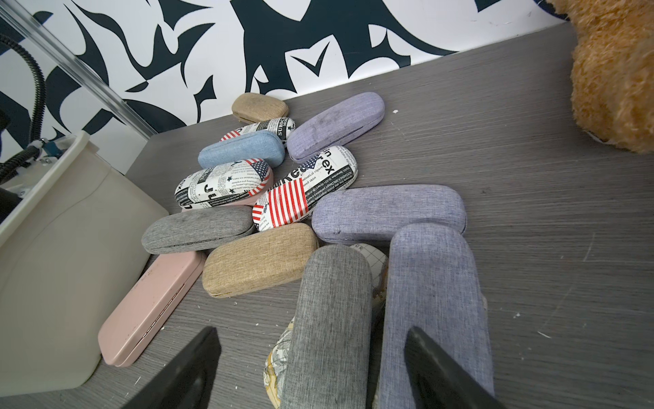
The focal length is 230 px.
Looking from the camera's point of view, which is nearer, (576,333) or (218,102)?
(576,333)

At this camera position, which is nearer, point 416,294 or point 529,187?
point 416,294

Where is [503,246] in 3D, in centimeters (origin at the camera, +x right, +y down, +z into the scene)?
(17.5, 3.5, 21.2)

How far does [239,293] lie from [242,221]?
0.087 m

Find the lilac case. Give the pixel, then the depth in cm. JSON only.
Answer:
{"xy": [435, 283], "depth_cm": 15.9}

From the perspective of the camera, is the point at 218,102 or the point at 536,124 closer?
the point at 536,124

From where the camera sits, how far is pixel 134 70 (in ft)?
1.893

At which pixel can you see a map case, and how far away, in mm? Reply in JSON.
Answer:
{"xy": [279, 358], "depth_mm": 203}

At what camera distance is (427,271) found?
163 millimetres

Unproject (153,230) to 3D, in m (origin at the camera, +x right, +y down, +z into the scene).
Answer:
(-0.223, 0.031, 0.318)

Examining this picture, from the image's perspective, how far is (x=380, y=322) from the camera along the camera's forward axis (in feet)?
0.588

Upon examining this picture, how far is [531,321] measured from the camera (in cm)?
18.0

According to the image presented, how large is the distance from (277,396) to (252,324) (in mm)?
91

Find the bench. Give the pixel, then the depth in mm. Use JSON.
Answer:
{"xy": [530, 212], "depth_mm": 217}

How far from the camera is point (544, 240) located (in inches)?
7.97

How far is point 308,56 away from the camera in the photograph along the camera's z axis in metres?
0.461

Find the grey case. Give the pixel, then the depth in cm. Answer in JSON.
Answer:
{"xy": [329, 318], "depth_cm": 16.7}

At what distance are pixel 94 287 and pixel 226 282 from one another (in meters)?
0.204

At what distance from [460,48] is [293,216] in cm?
39.9

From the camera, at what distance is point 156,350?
0.305 metres

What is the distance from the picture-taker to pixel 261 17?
0.429 metres
